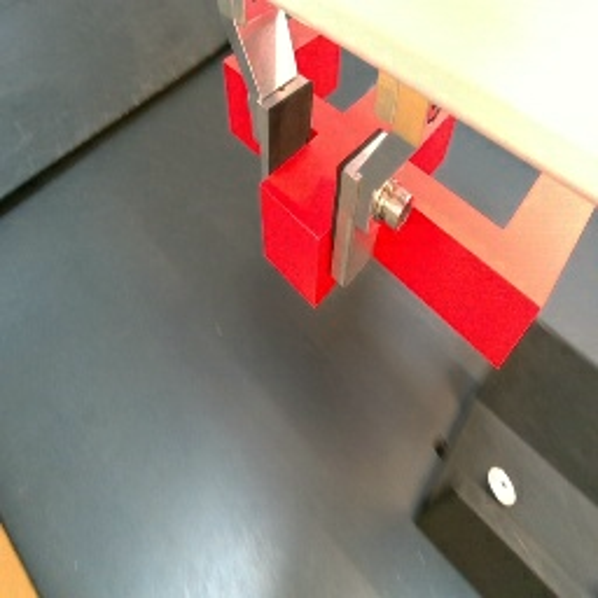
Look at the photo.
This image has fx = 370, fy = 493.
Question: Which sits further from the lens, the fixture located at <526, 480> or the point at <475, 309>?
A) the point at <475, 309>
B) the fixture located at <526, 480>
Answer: B

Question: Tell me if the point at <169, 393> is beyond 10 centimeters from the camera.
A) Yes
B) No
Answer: A

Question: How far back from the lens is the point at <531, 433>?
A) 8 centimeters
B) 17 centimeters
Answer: B

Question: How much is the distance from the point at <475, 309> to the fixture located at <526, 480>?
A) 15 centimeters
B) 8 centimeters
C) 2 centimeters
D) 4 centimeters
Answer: B

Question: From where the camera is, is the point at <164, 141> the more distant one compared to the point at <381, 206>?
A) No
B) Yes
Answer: B

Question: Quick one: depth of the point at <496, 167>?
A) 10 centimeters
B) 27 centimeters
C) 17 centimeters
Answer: B

